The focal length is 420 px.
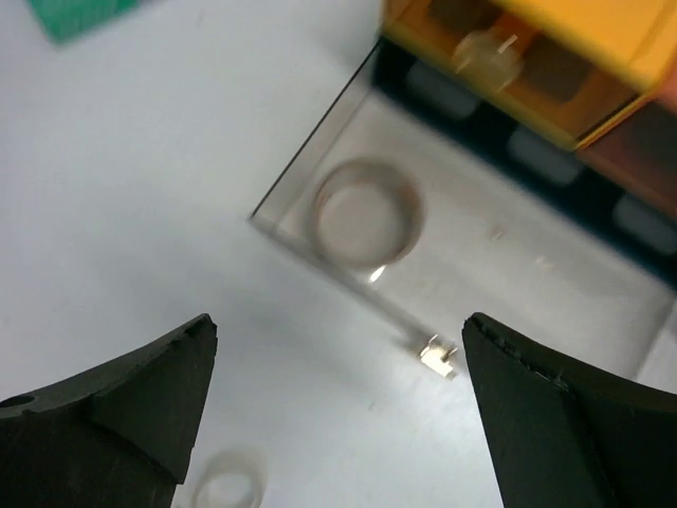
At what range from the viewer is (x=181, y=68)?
0.37 metres

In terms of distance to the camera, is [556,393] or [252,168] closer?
[556,393]

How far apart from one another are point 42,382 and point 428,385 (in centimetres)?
30.7

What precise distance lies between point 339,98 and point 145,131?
0.17 meters

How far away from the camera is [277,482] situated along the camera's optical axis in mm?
319

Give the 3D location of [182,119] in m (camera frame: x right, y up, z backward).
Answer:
(-0.142, 0.121, -0.364)

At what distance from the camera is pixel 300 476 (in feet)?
1.05

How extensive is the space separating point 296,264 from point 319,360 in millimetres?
81

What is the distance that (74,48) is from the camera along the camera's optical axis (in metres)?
0.37

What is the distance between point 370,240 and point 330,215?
1.59 inches

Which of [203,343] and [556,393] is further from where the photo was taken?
[203,343]

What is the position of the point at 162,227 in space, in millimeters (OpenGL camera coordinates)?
(-152, 25, -349)

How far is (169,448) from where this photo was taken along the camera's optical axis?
0.353 ft

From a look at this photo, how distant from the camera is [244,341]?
0.34 meters

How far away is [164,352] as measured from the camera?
0.346ft

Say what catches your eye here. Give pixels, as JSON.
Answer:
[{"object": "clear tape roll", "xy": [365, 212]}]

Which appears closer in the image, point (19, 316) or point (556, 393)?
point (556, 393)

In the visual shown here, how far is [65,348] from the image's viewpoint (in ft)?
1.08
